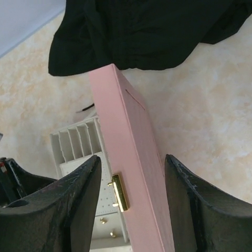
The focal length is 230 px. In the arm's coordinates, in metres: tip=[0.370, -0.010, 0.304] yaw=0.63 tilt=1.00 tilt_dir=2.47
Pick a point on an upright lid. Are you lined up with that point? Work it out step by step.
Upright lid: pixel (126, 126)
Where the gripper would land, going straight down: (193, 150)
Offset right in the image ≈ -0.022 m
Offset up in the image ≈ 0.024 m
Image right, in the arm's axes = (cos(yaw), sin(yaw)) = (cos(0.63), sin(0.63)) = (0.808, 0.589)
Image up, in the arm's axes = (-sin(yaw), cos(yaw)) = (-0.589, 0.808)
Move = offset right × image right + offset up × image up = -0.022 × (0.808, 0.589) + 0.024 × (-0.589, 0.808) = (-0.032, 0.006) m
New position = tip + move = (0.370, -0.010) + (-0.032, 0.006) = (0.338, -0.004) m
Distance to move = √((-0.032)² + 0.006²) = 0.033 m
Lined up (within 0.02 m)? 0.033 ≥ 0.02, so no
